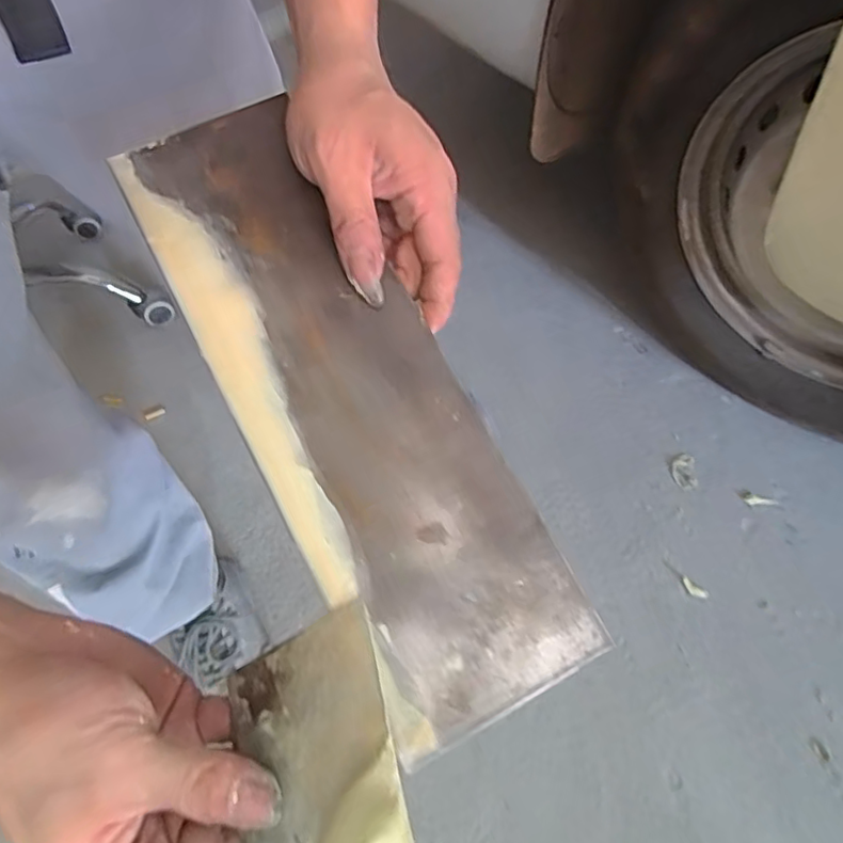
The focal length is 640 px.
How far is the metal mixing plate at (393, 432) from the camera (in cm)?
29.4
